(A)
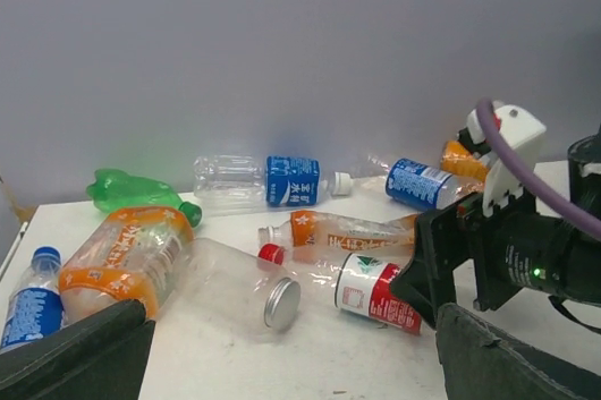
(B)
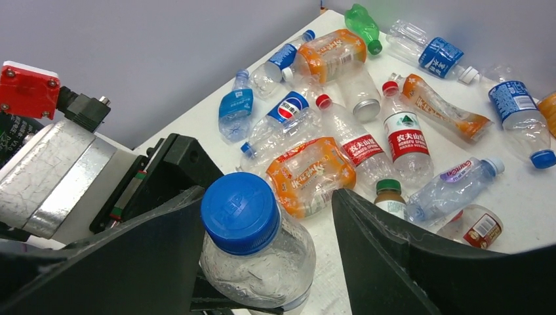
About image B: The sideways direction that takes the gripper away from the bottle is left.
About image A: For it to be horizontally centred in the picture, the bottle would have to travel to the right.
